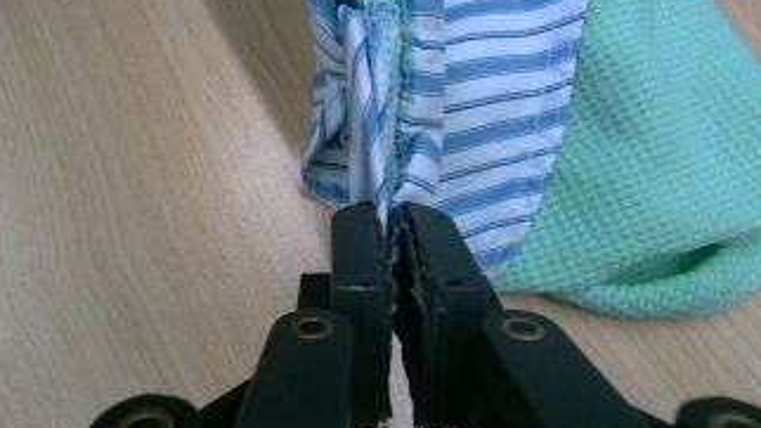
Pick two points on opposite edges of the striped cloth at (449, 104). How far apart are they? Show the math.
Actual size ≈ 6.3 cm
Edge pixels: (315, 104), (566, 104)
Size in pixels = 566 - 315 = 251 px
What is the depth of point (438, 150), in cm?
10.6
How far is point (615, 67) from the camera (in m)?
0.132
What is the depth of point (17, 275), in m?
0.126
